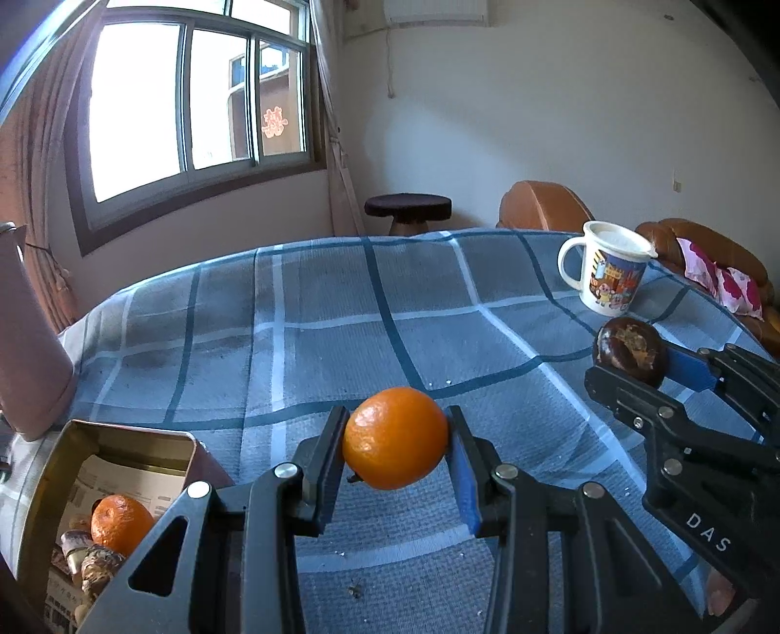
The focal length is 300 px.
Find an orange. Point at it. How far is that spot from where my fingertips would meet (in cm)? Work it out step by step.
Where the fingertips would meet: at (392, 414), depth ≈ 13.1 cm
Orange: at (396, 437), depth ≈ 9.3 cm
Ahead = object depth − fingertip depth = 9.3 − 13.1 = -3.8 cm
Right of the fingertips ≈ 0.1 cm
Down from the fingertips ≈ -0.2 cm
Distance = √(ahead² + right² + down²) = √((-3.8)² + 0.1² + (-0.2)²) = 3.8 cm
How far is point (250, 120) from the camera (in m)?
1.252
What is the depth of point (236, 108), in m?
1.152
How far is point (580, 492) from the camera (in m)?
0.063
